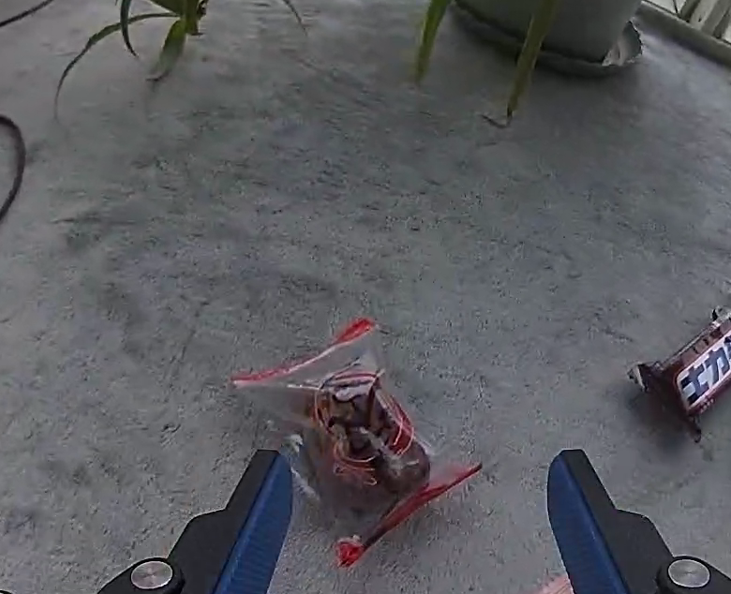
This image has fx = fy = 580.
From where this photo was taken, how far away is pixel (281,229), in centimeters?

Somewhere near 24.2 centimeters.

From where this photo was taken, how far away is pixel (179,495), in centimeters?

Somewhere near 17.8 centimeters.

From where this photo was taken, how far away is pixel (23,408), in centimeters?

Somewhere near 18.4 centimeters.

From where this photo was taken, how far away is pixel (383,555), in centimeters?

Somewhere near 17.7 centimeters.

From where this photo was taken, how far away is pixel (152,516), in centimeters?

Somewhere near 17.3 centimeters.

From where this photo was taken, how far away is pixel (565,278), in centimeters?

Somewhere near 25.0 centimeters.

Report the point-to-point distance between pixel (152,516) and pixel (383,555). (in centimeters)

Close to 7.8 centimeters.

